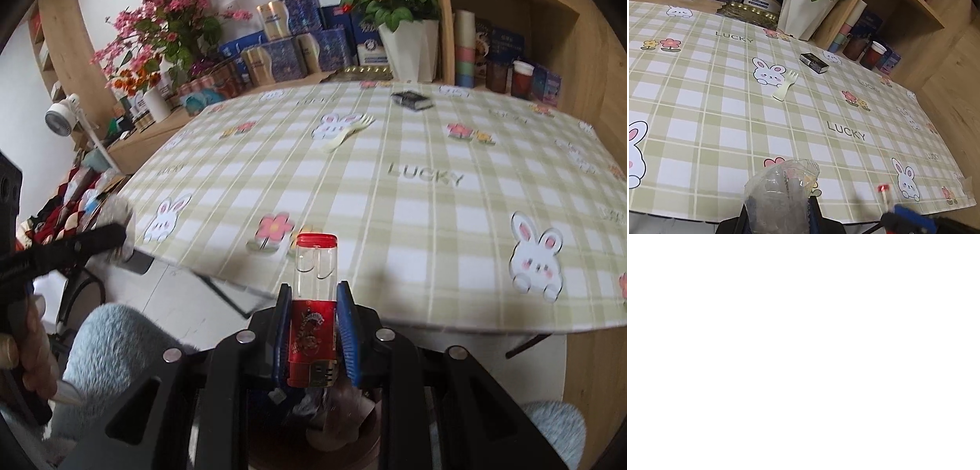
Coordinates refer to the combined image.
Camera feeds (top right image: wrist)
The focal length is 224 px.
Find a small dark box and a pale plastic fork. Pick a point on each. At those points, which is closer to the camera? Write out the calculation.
Small dark box: at (814, 62), depth ≈ 50.3 cm
Pale plastic fork: at (785, 86), depth ≈ 40.3 cm
Depths: 40.3 < 50.3
Closer: pale plastic fork
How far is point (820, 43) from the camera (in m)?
0.712
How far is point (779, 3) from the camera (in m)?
0.788
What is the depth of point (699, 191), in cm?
21.7
